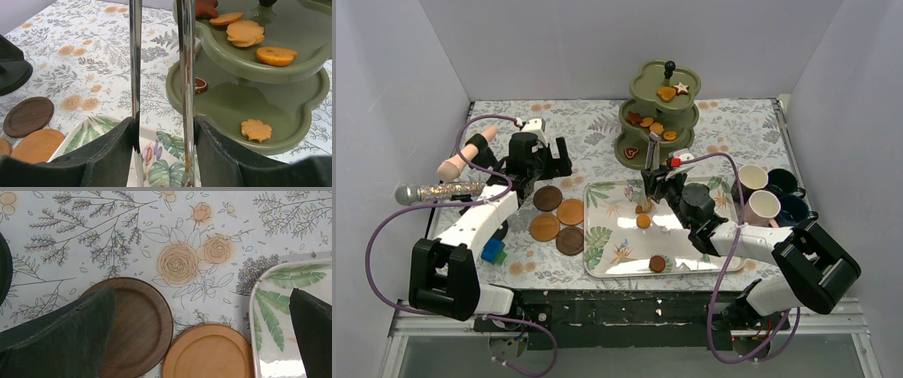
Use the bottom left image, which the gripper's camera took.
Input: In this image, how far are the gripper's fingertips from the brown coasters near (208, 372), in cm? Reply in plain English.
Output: Right now, the brown coasters near (208, 372) is 15.3 cm from the gripper tips.
